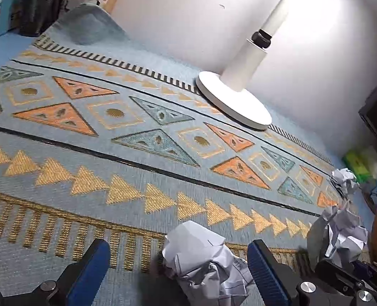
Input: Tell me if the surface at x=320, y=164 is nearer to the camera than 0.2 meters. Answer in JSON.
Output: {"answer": false}
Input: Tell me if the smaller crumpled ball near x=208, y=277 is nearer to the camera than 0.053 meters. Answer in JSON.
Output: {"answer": false}
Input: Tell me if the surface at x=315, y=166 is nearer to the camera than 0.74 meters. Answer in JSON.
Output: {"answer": true}
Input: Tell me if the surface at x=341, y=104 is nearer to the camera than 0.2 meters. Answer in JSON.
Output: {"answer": false}
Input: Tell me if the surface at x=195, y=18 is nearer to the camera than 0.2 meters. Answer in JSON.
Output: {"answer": false}
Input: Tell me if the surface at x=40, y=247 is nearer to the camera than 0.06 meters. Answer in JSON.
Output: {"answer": false}
